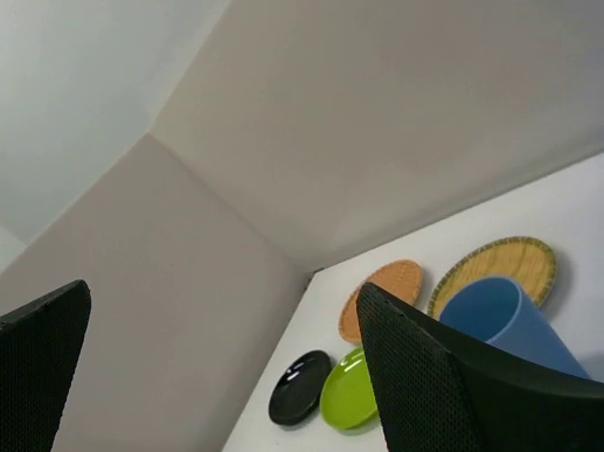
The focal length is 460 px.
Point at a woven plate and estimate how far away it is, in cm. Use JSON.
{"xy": [522, 258], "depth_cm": 58.4}
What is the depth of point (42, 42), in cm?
105.7
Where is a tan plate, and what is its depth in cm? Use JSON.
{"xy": [400, 276], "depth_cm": 78.9}
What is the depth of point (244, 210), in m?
1.157
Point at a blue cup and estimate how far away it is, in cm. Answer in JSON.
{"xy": [491, 310], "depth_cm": 44.5}
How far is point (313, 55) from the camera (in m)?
0.768
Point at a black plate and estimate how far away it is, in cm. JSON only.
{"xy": [296, 393], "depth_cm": 81.0}
